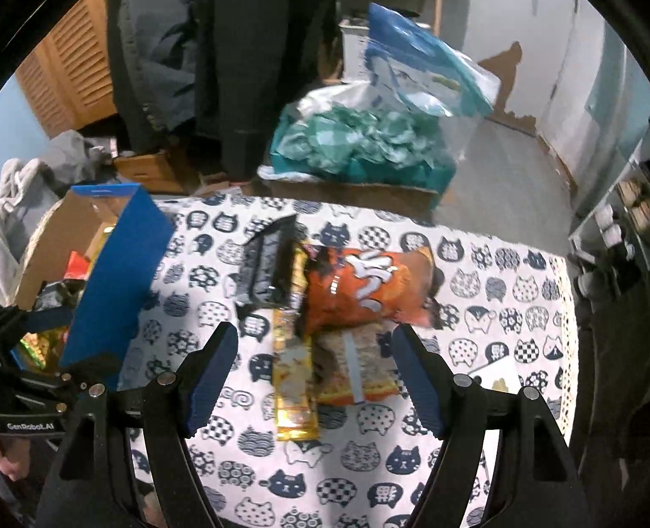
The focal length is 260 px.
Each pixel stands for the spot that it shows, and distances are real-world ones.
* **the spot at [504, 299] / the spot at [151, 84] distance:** 79 centimeters
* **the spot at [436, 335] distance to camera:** 29 centimeters
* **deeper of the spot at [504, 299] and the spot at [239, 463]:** the spot at [504, 299]
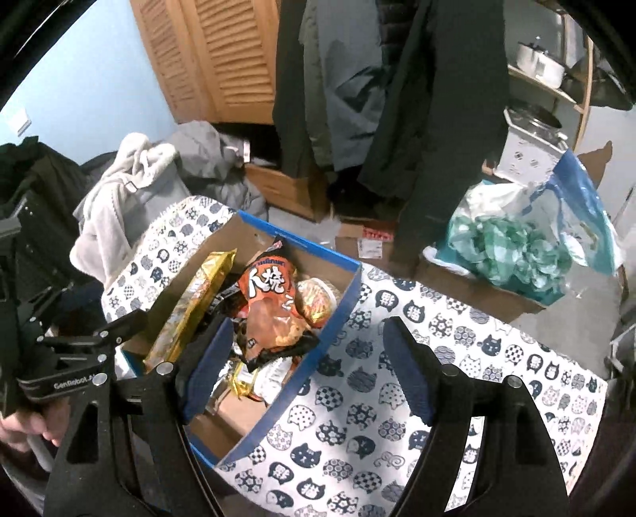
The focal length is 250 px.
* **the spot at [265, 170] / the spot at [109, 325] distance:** 88 centimeters
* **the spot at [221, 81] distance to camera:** 64 centimeters
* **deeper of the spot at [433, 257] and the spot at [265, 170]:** the spot at [265, 170]
